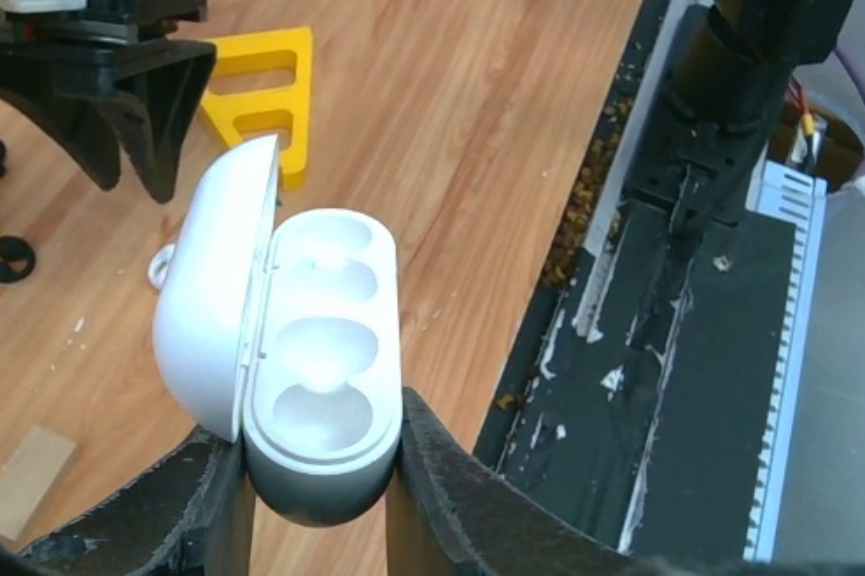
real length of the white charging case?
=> about 2.5 in
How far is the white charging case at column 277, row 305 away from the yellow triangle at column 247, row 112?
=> about 14.1 in
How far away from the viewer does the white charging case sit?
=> about 4.9 in
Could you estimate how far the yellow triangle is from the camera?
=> about 18.1 in
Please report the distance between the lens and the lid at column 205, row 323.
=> about 4.1 in
